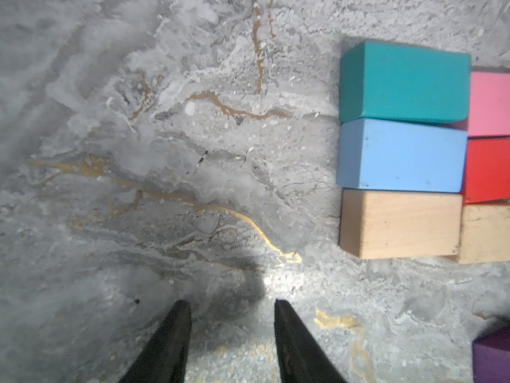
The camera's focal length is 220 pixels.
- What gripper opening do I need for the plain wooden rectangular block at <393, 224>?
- 2.8 centimetres
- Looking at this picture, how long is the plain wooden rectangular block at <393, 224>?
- 6.0 centimetres
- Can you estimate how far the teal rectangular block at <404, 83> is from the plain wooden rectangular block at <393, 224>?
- 5.8 centimetres
